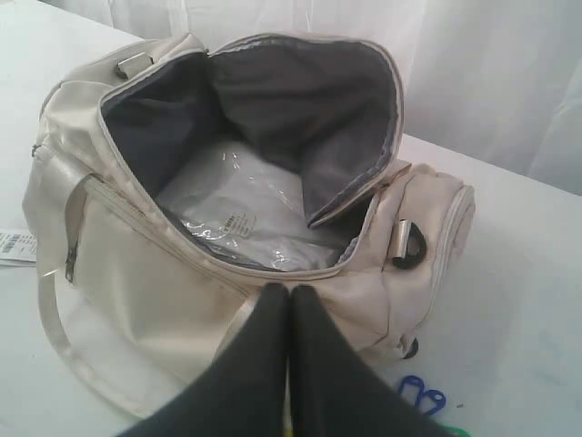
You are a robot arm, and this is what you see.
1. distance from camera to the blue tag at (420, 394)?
Its depth is about 44.1cm.
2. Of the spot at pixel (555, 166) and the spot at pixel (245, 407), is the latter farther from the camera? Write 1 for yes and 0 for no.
0
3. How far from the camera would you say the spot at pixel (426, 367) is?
46.5cm or so.
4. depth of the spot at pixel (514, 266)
57.9cm or so.
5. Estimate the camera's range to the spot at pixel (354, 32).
Around 81.0cm.
